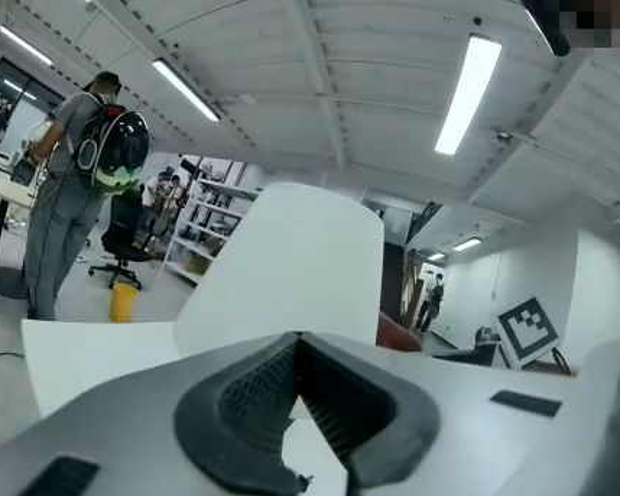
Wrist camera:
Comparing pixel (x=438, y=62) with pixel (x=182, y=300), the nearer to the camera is pixel (x=438, y=62).
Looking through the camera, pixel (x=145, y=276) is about 2.68 m away.
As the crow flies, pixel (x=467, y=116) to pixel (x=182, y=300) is 3.60 m.
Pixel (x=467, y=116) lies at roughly 1.28 m from the camera.
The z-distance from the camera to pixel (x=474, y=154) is 2.13 m.
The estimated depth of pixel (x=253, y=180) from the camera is 5.31 m.
